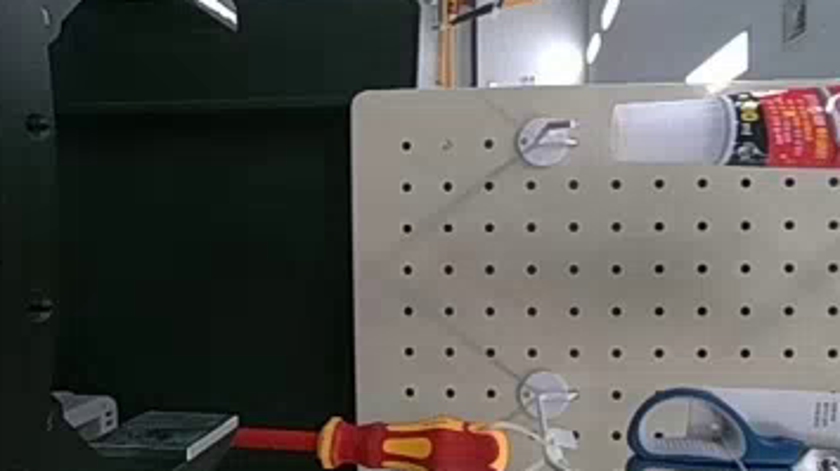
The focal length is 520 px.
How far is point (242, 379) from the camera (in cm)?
39.4
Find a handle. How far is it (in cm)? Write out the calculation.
Pixel: (446, 450)
Edge pixels: (318, 449), (507, 449)
Size in pixels = 507 - 318 = 189 px
True size ≈ 10.0 cm
Distance from the camera = focal length · true size / size in pixels = 520 · 10.0 / 189 = 27.5 cm
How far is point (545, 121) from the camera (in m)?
0.355
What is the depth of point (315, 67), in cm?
42.5
